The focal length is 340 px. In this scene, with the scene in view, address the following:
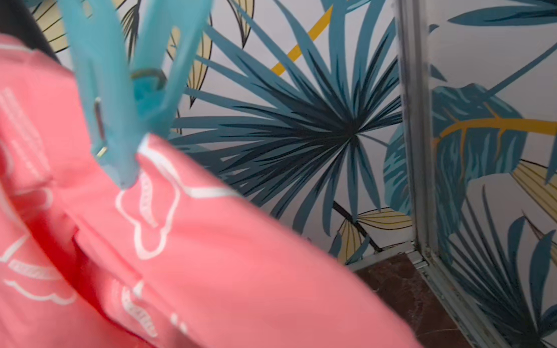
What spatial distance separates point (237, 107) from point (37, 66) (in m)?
0.439

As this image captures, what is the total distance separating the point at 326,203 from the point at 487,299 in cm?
31.5

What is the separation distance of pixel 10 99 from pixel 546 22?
39.7cm

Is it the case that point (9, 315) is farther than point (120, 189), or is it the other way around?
point (9, 315)

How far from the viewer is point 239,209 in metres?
0.084

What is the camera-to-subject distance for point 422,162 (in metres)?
0.621

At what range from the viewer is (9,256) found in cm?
12.0

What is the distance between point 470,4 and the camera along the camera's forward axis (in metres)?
0.401

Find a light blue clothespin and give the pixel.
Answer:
[112, 97]

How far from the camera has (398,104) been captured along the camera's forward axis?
1.946ft

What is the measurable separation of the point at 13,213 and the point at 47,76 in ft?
0.161

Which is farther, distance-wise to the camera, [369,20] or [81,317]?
[369,20]

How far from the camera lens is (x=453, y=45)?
45.6 centimetres

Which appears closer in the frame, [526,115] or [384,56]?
[526,115]

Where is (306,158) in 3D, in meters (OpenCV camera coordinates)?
(0.050, -0.025, 0.612)

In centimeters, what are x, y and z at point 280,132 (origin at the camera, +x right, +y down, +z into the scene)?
(0.3, -6.5, 58.0)

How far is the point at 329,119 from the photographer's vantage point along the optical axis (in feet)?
1.920

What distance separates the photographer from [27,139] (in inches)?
4.64
